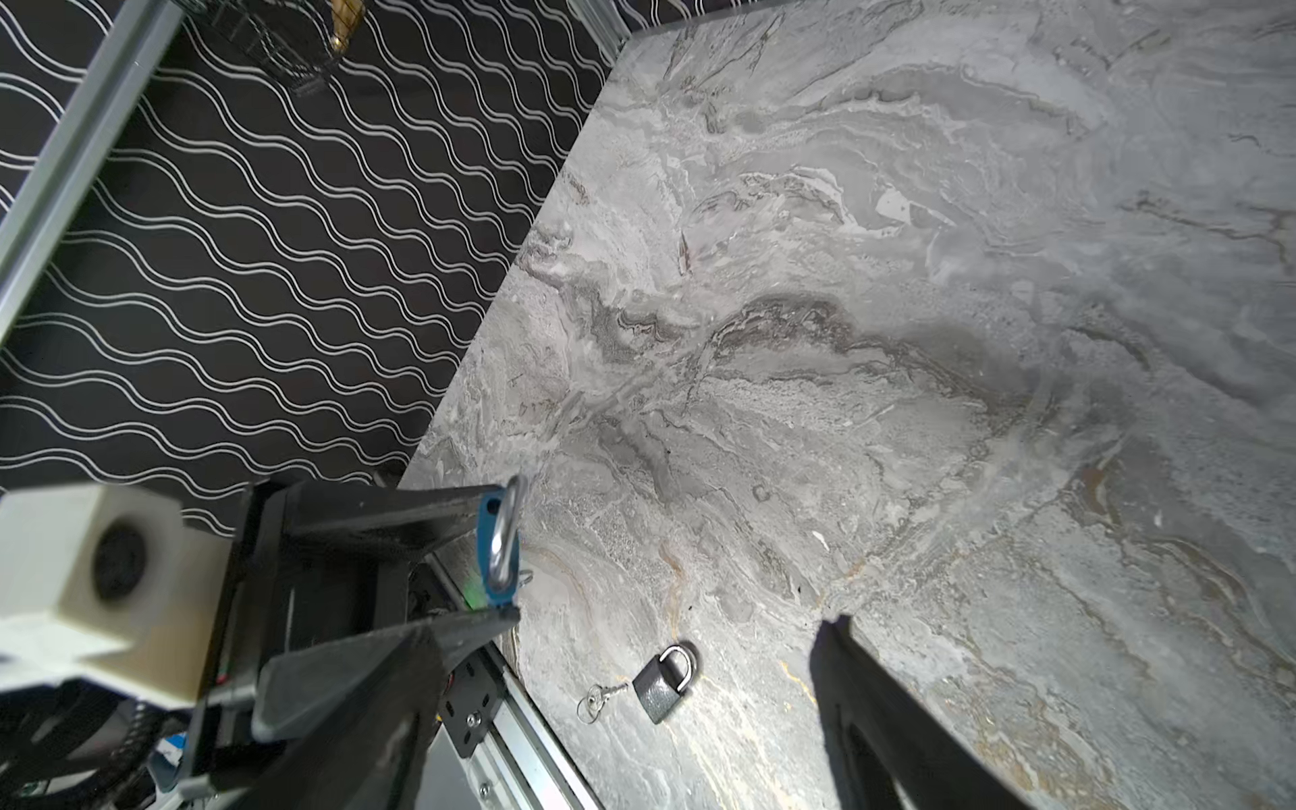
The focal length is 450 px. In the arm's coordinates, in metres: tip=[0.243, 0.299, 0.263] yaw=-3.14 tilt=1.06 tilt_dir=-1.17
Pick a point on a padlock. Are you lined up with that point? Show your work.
Padlock: at (659, 684)
Spot straight below the gripper: (852, 640)
Gap right in the picture: about -0.135 m
Gap up in the picture: about -0.027 m
Picture right, in the arm's axes = (cos(yaw), sin(yaw)) = (cos(-3.14), sin(-3.14)) = (-1.000, -0.002)
Picture up, in the arm's axes = (-sin(yaw), cos(yaw)) = (0.002, -1.000)
Move = gap right * picture right + gap up * picture up = -0.135 * (-1.000, -0.002) + (-0.027) * (0.002, -1.000) = (0.135, 0.027) m
New position = tip + move = (0.243, 0.299) + (0.135, 0.027) = (0.378, 0.326) m
Distance to move = sqrt(0.135^2 + 0.027^2) = 0.138 m
Lined up (within 0.02 m)? 0.138 >= 0.02, so no
